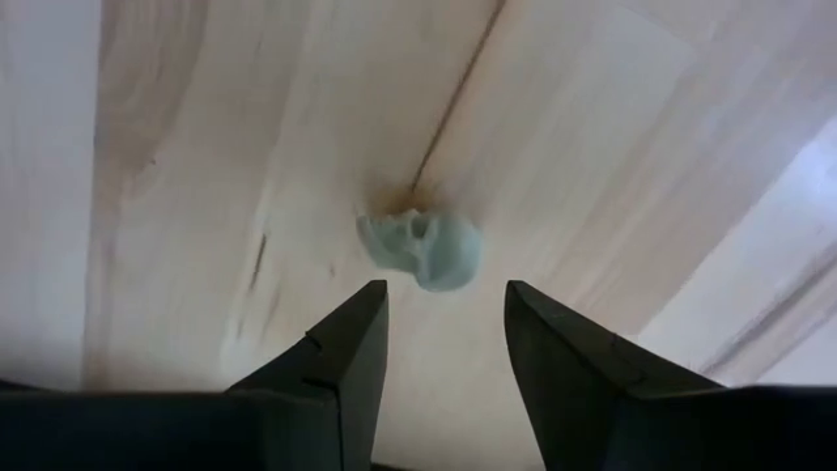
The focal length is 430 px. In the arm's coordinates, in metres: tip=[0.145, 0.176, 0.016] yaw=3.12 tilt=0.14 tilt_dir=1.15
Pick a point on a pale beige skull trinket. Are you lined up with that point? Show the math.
Pale beige skull trinket: at (421, 249)
Going straight down, the gripper lands at: (453, 284)
Gap right in the image ≈ -0.008 m
Gap up in the image ≈ 0.012 m
Image right, in the arm's axes = (cos(yaw), sin(yaw)) = (cos(3.12), sin(3.12)) = (-1.000, 0.022)
Image up, in the arm's axes = (-sin(yaw), cos(yaw)) = (-0.022, -1.000)
Move = gap right · image right + gap up · image up = -0.008 · (-1.000, 0.022) + 0.012 · (-0.022, -1.000) = (0.008, -0.012) m
Target = tip + move = (0.145, 0.176) + (0.008, -0.012) = (0.153, 0.164) m
Distance to move = √(0.008² + (-0.012)²) = 0.014 m
Lined up (within 0.02 m)? 0.014 < 0.02, so yes
